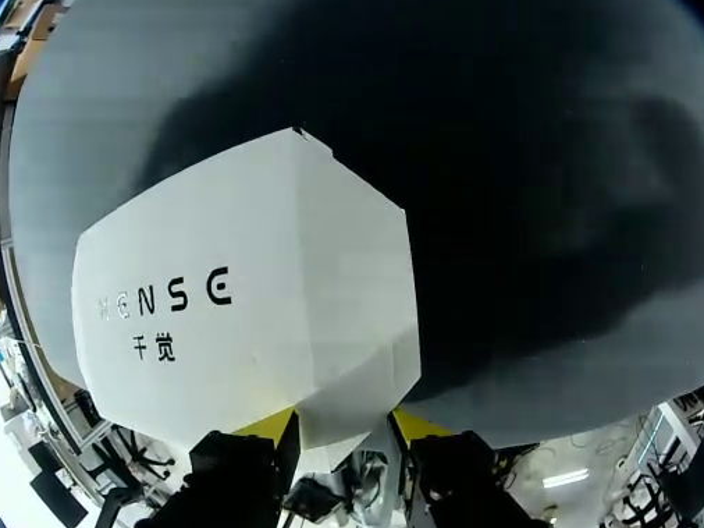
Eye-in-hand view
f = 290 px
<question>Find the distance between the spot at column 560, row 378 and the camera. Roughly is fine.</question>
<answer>About 0.14 meters.</answer>
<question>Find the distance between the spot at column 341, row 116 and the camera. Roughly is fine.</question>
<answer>About 0.14 meters.</answer>
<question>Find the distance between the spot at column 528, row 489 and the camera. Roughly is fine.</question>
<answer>About 1.01 meters.</answer>
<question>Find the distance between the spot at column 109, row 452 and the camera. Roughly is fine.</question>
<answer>About 1.47 meters.</answer>
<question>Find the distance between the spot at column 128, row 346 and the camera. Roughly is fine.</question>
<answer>About 0.12 meters.</answer>
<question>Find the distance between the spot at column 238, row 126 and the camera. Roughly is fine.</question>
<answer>About 0.15 meters.</answer>
